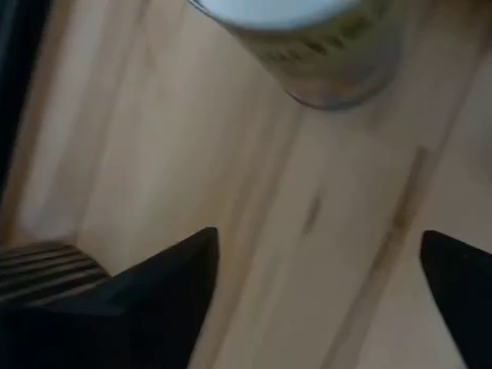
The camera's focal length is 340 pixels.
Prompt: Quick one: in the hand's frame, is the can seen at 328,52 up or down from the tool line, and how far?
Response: up: 5.9 cm

